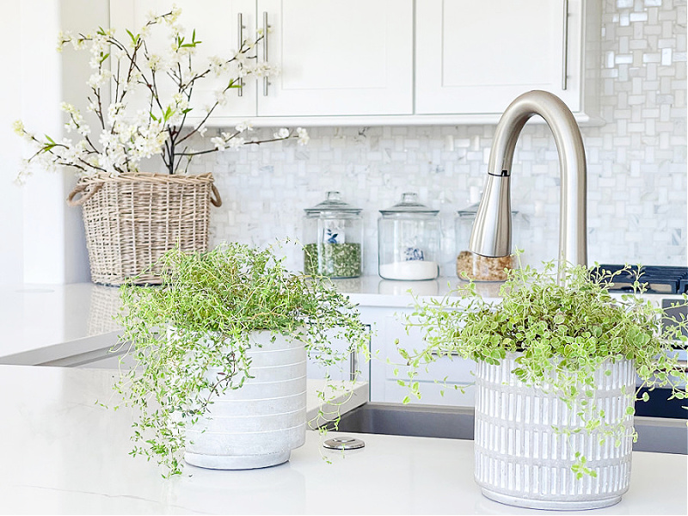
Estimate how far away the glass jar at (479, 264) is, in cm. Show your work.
Edges: (477, 203), (477, 282)
Actual size ≈ 26.4 cm
Size in the image = 282 - 203 = 79 px
Focal length ≈ 870 px
Depth = focal length * actual size / size in the image = 870 * 26.4 / 79 = 290.7 cm
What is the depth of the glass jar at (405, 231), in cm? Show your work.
Edges: (408, 192), (408, 281)
Actual size ≈ 31.0 cm
Size in the image = 281 - 192 = 89 px
Depth = focal length * actual size / size in the image = 870 * 31.0 / 89 = 303.0 cm
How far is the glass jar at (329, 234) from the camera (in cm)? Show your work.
Edges: (333, 191), (333, 278)
Actual size ≈ 31.0 cm
Size in the image = 278 - 191 = 87 px
Depth = focal length * actual size / size in the image = 870 * 31.0 / 87 = 310.0 cm
